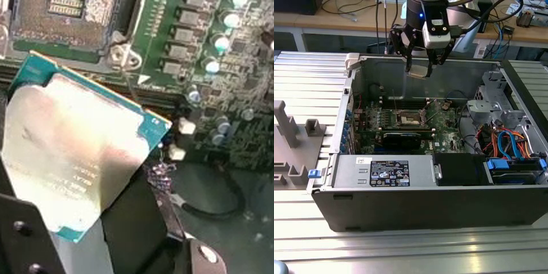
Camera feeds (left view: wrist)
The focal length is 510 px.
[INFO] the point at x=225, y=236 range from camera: 31 cm
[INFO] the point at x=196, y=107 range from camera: 33 cm
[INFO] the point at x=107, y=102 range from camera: 14 cm
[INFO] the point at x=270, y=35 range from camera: 32 cm
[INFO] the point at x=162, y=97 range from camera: 33 cm
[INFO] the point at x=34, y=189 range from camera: 15 cm
